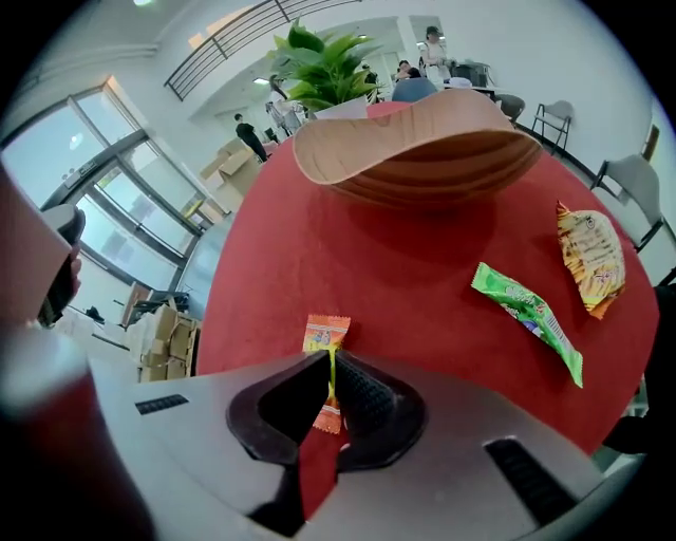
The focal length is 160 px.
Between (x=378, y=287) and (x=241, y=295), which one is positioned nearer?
(x=378, y=287)

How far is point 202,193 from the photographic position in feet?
8.838

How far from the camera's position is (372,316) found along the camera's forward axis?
11.9cm

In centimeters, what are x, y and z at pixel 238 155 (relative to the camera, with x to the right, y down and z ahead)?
(-157.8, -189.9, 203.5)

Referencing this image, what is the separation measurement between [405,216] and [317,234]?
10.2 cm

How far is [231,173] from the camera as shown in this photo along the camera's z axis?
6.257 ft

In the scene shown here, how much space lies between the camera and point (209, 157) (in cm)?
249.5

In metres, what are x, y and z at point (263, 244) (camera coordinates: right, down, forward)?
(-0.106, -0.041, 0.225)

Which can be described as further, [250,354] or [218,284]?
[218,284]

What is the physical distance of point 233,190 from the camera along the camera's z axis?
207.6 cm

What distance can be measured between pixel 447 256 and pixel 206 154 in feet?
14.658

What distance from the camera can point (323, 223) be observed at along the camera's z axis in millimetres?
196

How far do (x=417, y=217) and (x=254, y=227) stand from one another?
0.263m

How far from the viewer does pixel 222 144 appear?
274.8cm

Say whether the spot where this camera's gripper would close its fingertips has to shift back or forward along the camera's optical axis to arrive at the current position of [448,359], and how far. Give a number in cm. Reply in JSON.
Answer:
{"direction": "back", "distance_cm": 2.2}

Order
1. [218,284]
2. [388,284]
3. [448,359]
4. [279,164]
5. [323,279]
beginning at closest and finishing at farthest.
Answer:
1. [448,359]
2. [388,284]
3. [323,279]
4. [218,284]
5. [279,164]

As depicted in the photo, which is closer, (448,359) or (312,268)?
(448,359)

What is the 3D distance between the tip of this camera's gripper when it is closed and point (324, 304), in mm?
41

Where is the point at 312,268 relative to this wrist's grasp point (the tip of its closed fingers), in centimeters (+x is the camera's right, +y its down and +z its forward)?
(-1.7, -5.6, 5.8)

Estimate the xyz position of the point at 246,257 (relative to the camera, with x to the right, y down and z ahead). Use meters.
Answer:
(-0.136, -0.023, 0.228)

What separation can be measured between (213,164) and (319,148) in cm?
323.5

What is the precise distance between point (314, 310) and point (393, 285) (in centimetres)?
7.2

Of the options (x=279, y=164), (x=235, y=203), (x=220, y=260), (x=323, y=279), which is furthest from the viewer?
(x=235, y=203)

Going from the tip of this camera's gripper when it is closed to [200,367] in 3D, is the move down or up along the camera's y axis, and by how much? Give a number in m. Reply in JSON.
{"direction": "down", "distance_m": 0.075}

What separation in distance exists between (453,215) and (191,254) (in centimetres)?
379.4

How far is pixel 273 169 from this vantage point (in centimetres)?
44.0

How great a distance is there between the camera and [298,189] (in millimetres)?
277
